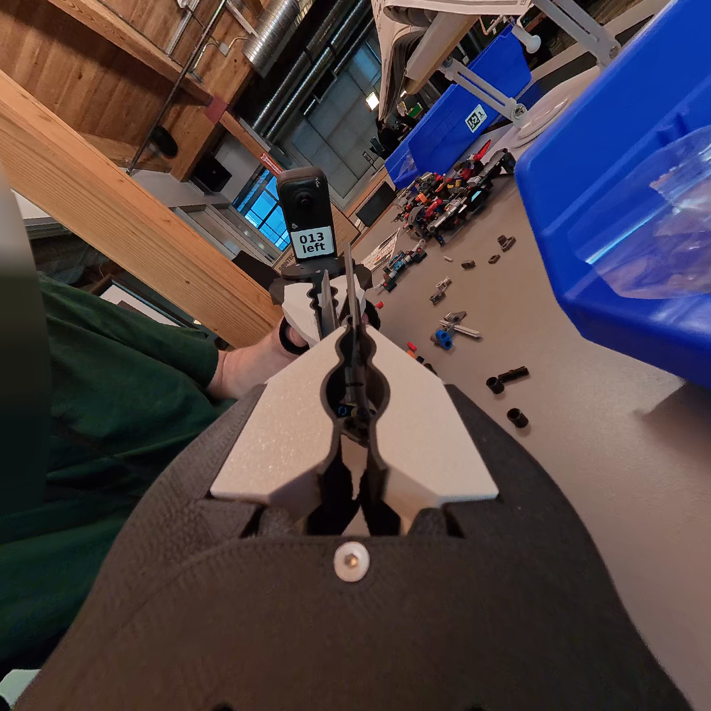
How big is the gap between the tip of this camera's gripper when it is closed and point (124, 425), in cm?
33.0

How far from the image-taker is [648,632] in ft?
0.283

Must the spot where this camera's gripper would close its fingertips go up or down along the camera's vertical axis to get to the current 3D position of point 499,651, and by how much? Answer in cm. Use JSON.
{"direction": "down", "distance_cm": 5.5}

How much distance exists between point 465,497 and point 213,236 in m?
5.534

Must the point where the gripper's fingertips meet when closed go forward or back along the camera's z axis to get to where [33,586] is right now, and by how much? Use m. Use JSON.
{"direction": "forward", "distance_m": 0.091}

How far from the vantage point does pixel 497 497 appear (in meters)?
0.064

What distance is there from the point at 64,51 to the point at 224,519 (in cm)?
466.2

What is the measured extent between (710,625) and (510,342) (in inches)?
5.65

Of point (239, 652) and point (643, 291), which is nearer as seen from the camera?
point (239, 652)

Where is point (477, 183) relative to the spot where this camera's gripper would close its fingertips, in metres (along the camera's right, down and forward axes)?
(0.148, -0.194, 0.209)

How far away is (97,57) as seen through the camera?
2.978 meters

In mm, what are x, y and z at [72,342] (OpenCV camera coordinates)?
(-316, -15, 334)

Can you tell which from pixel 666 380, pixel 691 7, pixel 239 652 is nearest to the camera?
pixel 239 652

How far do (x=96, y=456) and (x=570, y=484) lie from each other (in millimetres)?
404

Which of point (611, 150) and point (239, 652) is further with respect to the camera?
point (611, 150)

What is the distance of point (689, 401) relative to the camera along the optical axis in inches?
4.40

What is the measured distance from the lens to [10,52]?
7.869ft

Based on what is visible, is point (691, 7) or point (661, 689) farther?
point (691, 7)

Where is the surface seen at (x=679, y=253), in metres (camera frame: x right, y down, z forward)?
(0.099, -0.031, 0.091)

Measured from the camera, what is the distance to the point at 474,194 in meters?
0.358

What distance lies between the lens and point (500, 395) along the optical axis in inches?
6.98

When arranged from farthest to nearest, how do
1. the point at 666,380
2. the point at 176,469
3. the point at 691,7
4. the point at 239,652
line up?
the point at 666,380, the point at 691,7, the point at 176,469, the point at 239,652

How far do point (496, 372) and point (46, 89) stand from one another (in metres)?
4.697

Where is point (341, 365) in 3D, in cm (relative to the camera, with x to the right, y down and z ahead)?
(-0.5, 0.3, 10.4)

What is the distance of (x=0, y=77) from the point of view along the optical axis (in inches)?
29.54

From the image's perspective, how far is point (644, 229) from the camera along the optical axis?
0.306 feet

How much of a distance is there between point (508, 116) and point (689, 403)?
0.518 m
